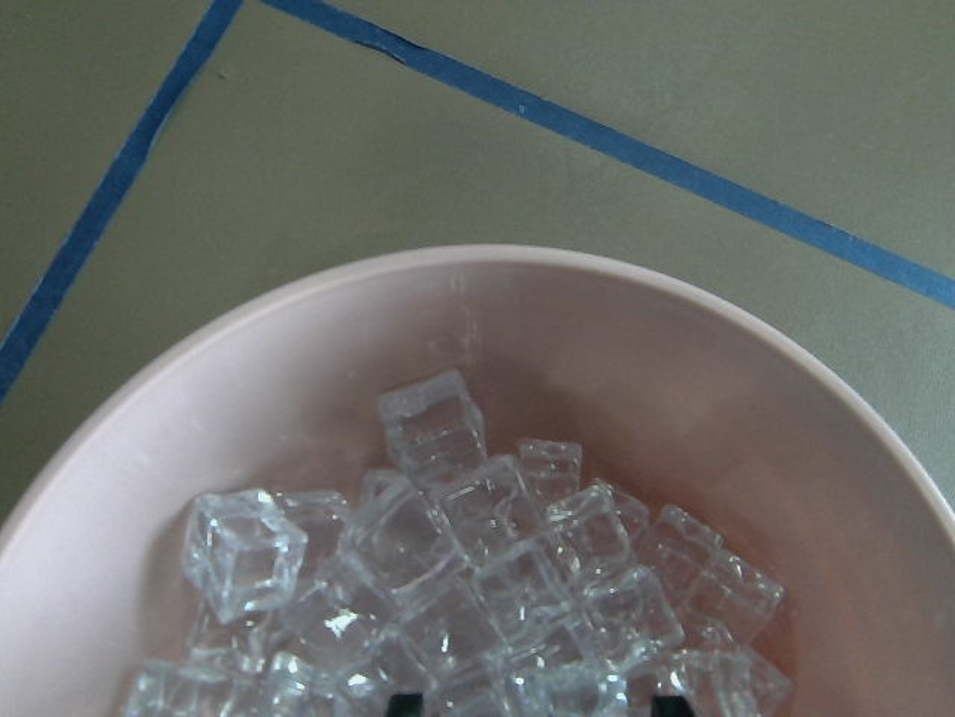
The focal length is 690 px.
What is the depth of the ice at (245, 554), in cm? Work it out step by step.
Physical size ~ 2.9 cm
Edge pixels: (245, 492), (245, 611)
Apparent size = 611 - 492 = 119 px
Depth = focal length * physical size / apparent size = 690 * 2.9 / 119 = 16.8 cm
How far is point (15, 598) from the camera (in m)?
0.129
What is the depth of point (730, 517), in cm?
18.5
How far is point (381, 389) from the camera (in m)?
0.180
